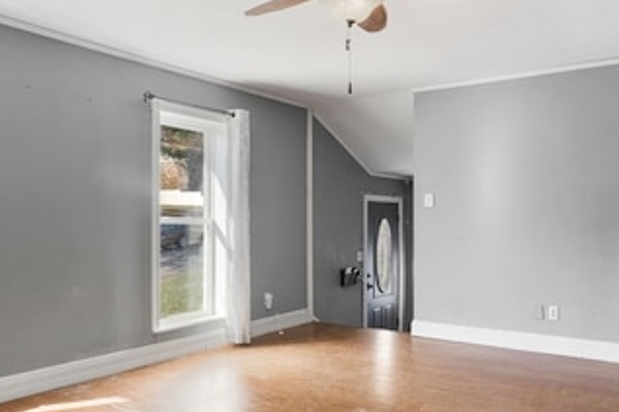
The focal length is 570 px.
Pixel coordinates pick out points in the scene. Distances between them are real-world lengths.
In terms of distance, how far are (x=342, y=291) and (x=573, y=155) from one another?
11.0ft

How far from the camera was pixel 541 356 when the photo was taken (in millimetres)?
4881

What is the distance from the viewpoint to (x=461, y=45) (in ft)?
14.4

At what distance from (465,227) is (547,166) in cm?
93

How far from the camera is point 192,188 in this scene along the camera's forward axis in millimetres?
5345

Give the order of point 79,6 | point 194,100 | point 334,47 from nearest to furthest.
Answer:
point 79,6
point 334,47
point 194,100

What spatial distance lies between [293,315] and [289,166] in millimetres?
1659

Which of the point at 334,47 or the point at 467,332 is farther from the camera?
the point at 467,332

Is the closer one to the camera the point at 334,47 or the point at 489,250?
the point at 334,47

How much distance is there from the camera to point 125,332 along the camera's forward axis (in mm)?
4531

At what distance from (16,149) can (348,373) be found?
9.40ft

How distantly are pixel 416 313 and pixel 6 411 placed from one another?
12.2 ft

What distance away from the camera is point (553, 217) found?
5058 millimetres

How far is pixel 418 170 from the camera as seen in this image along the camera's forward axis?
19.2ft

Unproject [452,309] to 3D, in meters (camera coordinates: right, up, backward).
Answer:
(1.40, -1.02, -5.56)

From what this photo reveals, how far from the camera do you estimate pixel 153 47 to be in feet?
14.6

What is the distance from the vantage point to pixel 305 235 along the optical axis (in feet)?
21.6

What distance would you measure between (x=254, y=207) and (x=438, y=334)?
225cm

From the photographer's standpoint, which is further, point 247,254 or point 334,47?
point 247,254

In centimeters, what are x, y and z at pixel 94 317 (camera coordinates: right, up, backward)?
(-163, -85, -431)

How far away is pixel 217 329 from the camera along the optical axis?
5.38m

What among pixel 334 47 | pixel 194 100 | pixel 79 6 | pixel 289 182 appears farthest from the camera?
pixel 289 182

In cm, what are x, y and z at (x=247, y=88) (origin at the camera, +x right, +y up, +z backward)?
(-63, 117, -579)
